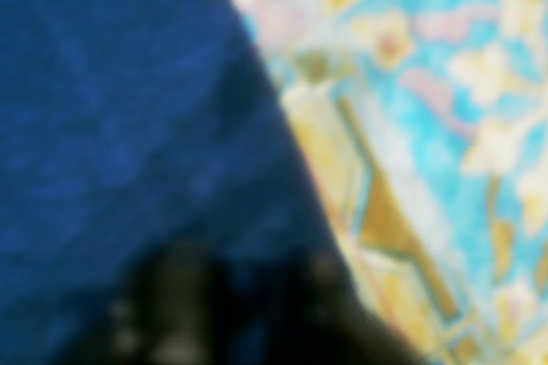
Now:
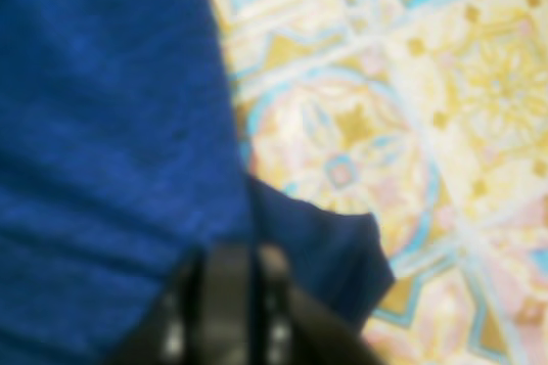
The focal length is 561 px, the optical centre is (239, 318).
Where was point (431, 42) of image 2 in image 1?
out of view
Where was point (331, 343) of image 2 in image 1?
on the gripper
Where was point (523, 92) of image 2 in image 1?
out of view
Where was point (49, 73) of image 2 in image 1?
out of view
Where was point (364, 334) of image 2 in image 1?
out of view
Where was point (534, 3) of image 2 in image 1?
out of view
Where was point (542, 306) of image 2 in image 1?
out of view
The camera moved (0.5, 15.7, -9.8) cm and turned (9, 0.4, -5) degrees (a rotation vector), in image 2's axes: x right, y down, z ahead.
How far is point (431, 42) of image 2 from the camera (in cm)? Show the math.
In image 1: out of view, so can't triangulate
Depth ≈ 23.9 cm
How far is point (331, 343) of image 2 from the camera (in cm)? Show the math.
In image 1: it moves with the camera, so can't triangulate
Depth ≈ 8.9 cm
